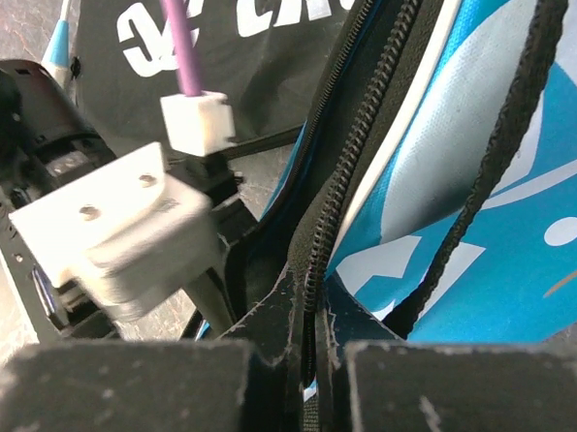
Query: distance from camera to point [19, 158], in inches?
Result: 7.8
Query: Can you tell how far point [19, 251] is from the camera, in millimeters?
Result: 544
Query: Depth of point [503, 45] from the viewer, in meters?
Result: 0.095
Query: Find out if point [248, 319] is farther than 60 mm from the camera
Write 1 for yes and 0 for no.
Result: 1
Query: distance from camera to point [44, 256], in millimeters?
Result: 124
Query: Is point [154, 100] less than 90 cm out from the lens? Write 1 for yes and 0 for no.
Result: 1
